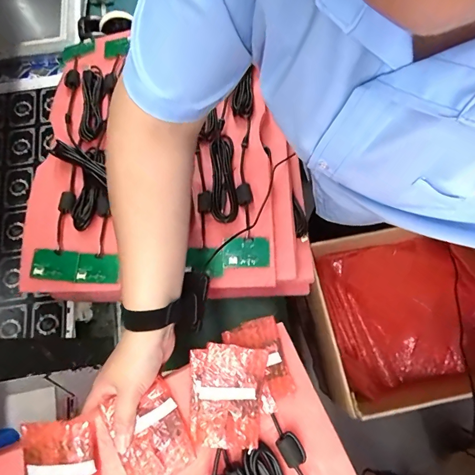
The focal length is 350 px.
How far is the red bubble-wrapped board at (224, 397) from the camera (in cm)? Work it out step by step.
Endpoints: (228, 344), (228, 449)
True size ≈ 11.7 cm
Apparent size = 449 - 344 = 105 px
Depth = focal length × true size / apparent size = 350 × 11.7 / 105 = 39.0 cm
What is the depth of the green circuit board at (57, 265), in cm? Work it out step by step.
Endpoints: (31, 263), (77, 267)
True size ≈ 6.9 cm
Apparent size = √((77 - 31)² + (267 - 263)²) = 46 px
Depth = focal length × true size / apparent size = 350 × 6.9 / 46 = 52.5 cm
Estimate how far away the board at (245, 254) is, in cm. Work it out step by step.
Endpoints: (219, 254), (270, 254)
True size ≈ 7.7 cm
Apparent size = 270 - 219 = 51 px
Depth = focal length × true size / apparent size = 350 × 7.7 / 51 = 52.8 cm
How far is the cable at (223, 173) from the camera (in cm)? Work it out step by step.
Endpoints: (223, 134), (224, 223)
True size ≈ 14.2 cm
Apparent size = √((224 - 223)² + (223 - 134)²) = 89 px
Depth = focal length × true size / apparent size = 350 × 14.2 / 89 = 55.8 cm
